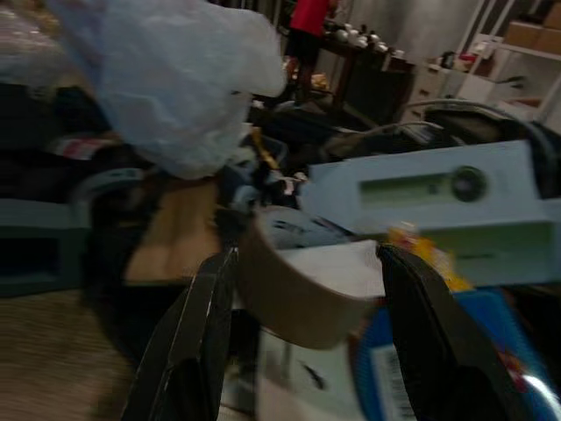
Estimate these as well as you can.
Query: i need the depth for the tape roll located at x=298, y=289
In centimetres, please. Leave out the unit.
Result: 16.8
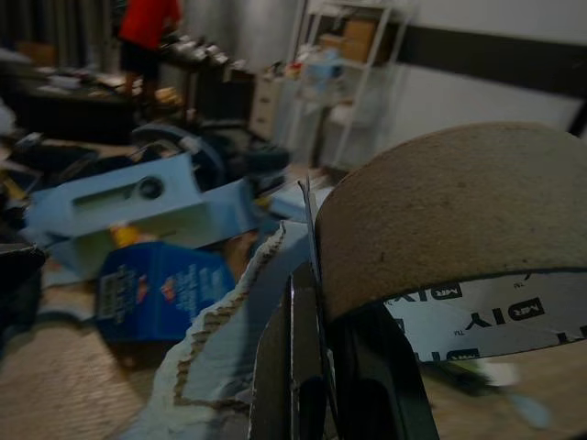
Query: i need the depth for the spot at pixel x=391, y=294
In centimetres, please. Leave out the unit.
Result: 6.4
